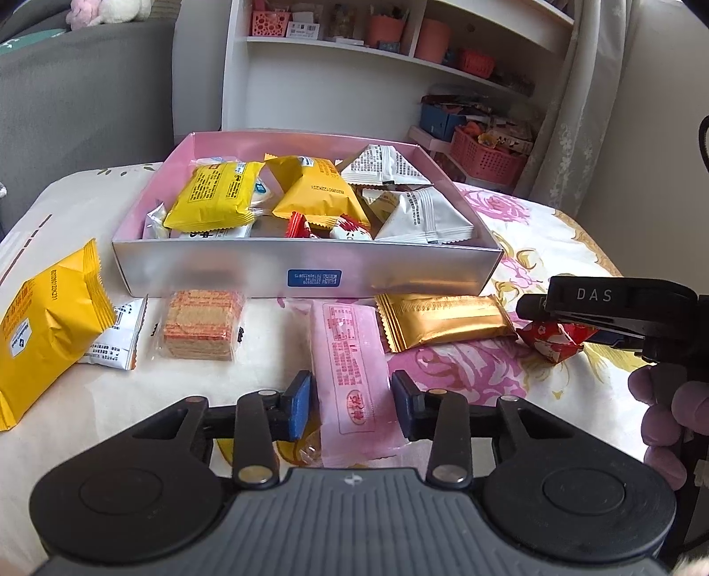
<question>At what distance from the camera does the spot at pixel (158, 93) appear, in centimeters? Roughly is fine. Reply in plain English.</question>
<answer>The spot at pixel (158, 93) is at a depth of 68 cm.</answer>
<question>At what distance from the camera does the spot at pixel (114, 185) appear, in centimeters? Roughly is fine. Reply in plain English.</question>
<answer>From the lens, the spot at pixel (114, 185) is about 27 cm away.</answer>
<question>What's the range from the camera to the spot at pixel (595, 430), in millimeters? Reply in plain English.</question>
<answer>The estimated depth of the spot at pixel (595, 430) from the camera is 172 mm.</answer>
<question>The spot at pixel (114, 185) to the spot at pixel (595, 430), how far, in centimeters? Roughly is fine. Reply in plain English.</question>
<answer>The distance separating the spot at pixel (114, 185) and the spot at pixel (595, 430) is roughly 49 cm.</answer>
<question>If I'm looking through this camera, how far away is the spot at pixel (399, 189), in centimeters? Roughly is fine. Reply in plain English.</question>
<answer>The spot at pixel (399, 189) is at a depth of 27 cm.</answer>
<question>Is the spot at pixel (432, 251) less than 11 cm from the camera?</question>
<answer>no</answer>
